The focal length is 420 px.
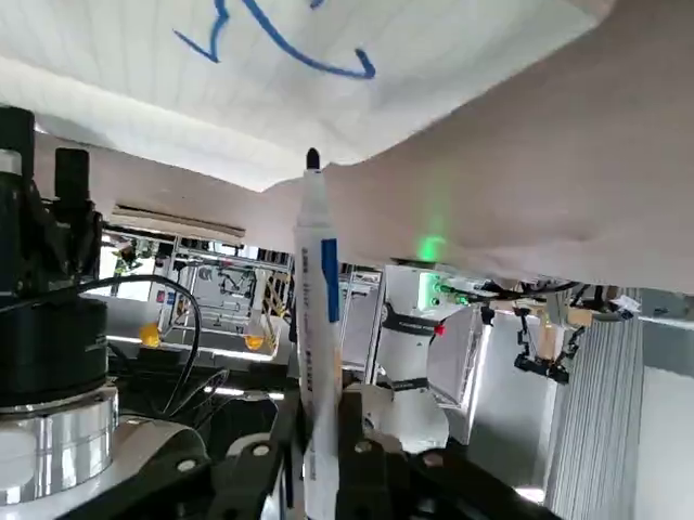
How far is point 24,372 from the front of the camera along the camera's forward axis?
0.792 ft

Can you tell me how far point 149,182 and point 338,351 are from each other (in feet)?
1.286

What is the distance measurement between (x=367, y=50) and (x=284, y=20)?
0.071ft

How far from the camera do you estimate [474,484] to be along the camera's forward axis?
0.092 meters

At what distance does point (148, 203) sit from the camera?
0.625 meters

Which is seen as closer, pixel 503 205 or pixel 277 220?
pixel 503 205

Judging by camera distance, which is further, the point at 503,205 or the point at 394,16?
the point at 503,205

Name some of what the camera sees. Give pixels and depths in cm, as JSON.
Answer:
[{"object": "blue squiggles", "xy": [297, 55], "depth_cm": 11.4}, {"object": "white marker", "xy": [318, 325], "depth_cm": 13.2}]

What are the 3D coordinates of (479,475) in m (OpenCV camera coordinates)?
(0.030, 0.049, 0.096)

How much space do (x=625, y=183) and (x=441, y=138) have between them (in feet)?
0.304

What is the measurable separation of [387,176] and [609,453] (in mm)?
3432

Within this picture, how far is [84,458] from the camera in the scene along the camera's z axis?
0.851 feet

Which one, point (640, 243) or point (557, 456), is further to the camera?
point (557, 456)

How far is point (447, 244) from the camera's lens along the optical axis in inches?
19.93

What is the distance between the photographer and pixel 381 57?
0.361 ft

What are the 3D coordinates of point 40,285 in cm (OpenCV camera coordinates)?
(-18.2, 1.4, 24.6)

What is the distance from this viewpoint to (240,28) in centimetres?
10.6

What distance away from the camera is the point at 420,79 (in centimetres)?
11.8
